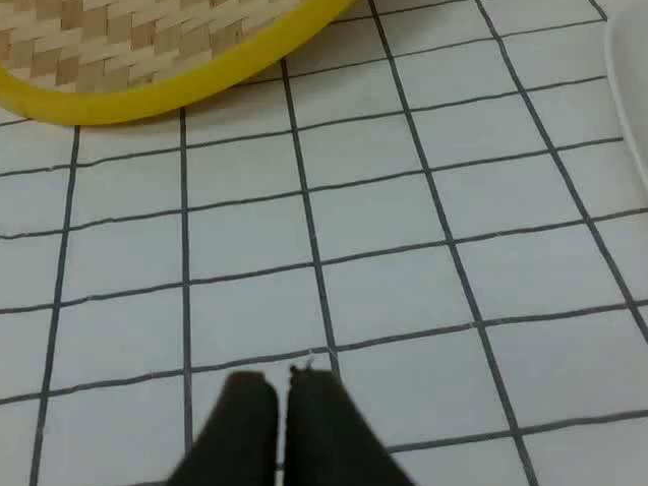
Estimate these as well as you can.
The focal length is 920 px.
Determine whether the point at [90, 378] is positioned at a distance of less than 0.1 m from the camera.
nope

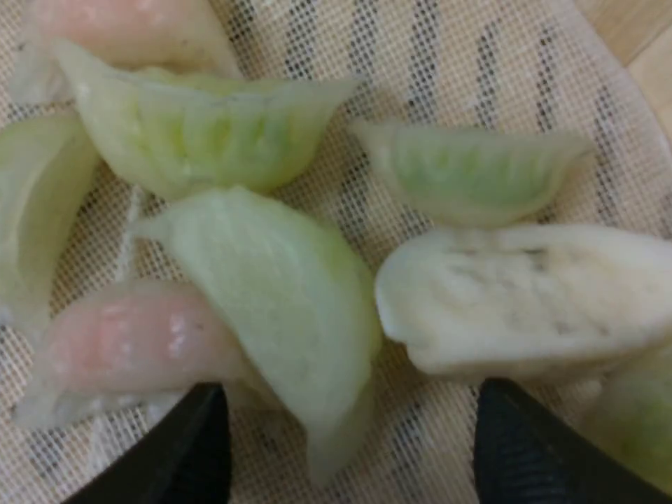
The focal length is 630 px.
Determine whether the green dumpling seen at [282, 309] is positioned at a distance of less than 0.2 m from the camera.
yep

